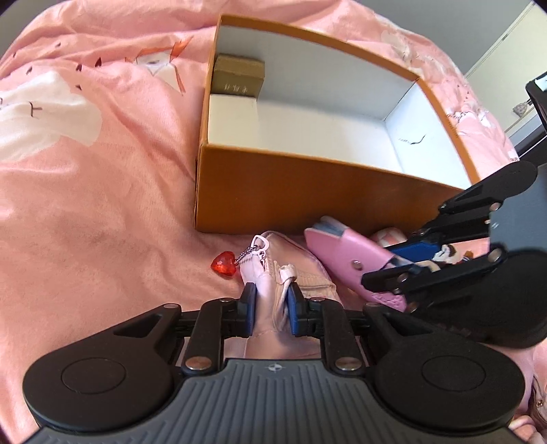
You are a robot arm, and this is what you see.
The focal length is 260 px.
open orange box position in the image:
[308, 191]
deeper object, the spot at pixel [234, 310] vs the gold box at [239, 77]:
The gold box at [239, 77].
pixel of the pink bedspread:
[85, 171]
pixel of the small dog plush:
No small dog plush in view.
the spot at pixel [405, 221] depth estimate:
0.232 m.
